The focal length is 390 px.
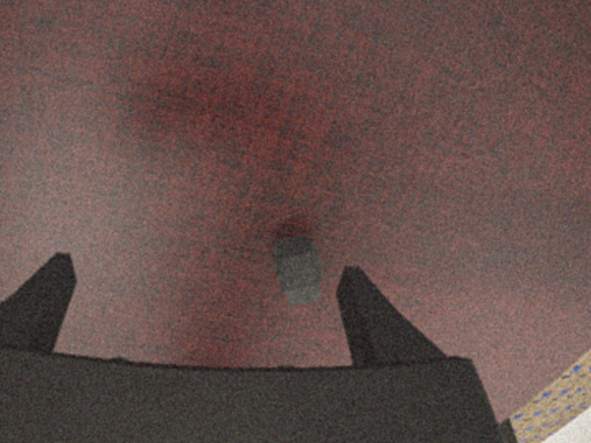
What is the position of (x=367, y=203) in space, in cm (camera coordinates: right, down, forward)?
(3.2, -0.8, 17.1)

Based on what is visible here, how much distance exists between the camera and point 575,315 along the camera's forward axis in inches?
10.84

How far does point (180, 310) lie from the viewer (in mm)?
198

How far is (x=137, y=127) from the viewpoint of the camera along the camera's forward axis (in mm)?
134

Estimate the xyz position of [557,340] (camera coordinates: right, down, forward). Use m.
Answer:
(0.248, 0.107, 0.295)

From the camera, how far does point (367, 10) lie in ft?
0.40

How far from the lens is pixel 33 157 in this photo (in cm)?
13.3

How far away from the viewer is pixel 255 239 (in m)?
0.17

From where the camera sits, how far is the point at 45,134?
12.8 centimetres

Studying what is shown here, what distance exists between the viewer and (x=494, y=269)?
214 millimetres

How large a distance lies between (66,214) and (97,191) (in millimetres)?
22
